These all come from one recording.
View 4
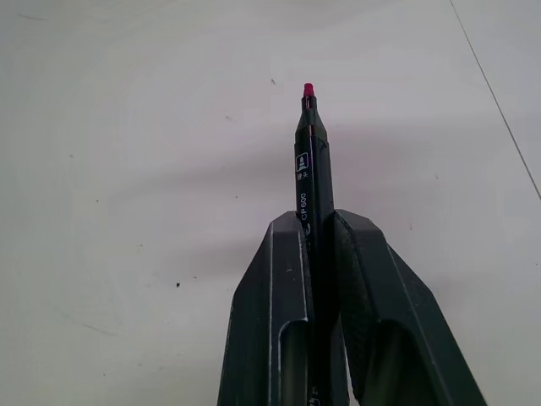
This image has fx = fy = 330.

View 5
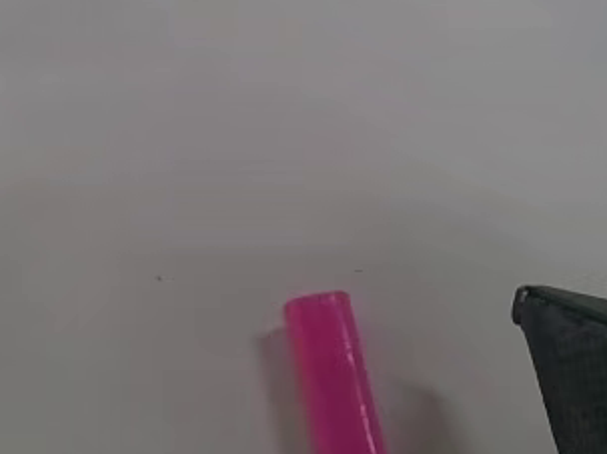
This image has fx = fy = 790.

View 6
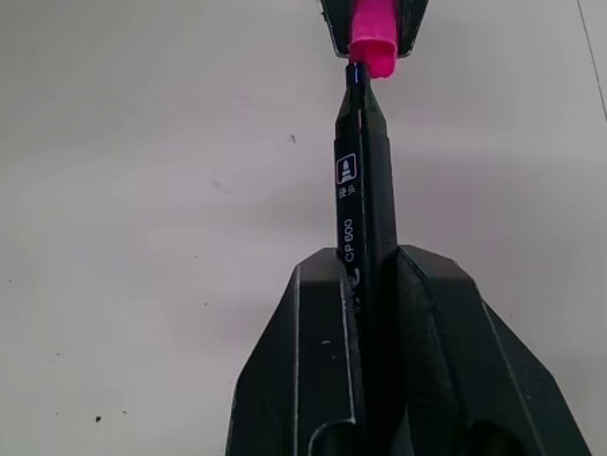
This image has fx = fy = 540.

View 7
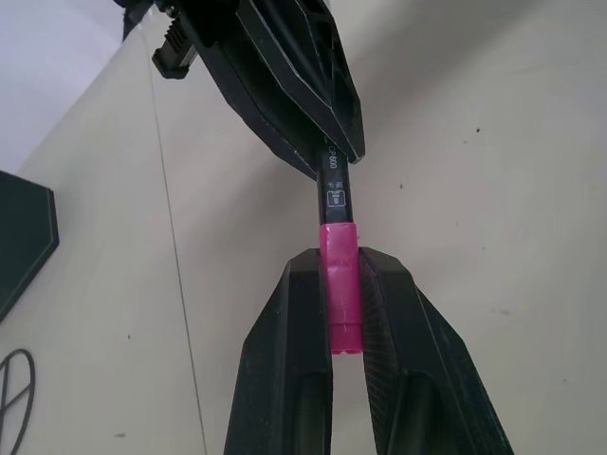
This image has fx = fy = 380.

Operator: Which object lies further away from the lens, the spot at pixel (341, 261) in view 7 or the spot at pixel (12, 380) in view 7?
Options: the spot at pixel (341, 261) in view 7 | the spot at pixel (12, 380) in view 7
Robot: the spot at pixel (12, 380) in view 7
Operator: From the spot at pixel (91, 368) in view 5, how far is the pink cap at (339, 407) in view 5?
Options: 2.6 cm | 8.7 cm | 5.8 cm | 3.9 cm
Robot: 3.9 cm
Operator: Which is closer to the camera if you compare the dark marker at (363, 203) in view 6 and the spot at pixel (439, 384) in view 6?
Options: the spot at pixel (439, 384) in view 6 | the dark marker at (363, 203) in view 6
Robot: the spot at pixel (439, 384) in view 6
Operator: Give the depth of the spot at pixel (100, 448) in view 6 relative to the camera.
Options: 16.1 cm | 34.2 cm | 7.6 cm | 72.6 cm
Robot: 16.1 cm
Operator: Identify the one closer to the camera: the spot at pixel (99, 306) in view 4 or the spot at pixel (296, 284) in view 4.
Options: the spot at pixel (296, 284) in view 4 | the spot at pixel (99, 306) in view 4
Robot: the spot at pixel (296, 284) in view 4
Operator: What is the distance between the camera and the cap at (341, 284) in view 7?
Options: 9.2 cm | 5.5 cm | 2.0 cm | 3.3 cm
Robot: 9.2 cm
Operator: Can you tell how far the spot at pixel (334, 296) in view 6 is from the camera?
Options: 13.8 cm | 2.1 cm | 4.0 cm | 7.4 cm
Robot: 7.4 cm
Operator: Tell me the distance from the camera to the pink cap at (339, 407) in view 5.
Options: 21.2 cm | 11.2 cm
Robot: 11.2 cm
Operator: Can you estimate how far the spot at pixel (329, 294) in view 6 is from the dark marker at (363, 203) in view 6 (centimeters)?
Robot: 2.9 cm
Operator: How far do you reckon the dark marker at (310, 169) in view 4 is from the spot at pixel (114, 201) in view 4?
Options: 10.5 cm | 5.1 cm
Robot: 10.5 cm
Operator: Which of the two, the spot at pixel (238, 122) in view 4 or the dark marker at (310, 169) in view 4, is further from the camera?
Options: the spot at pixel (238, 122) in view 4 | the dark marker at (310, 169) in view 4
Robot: the spot at pixel (238, 122) in view 4
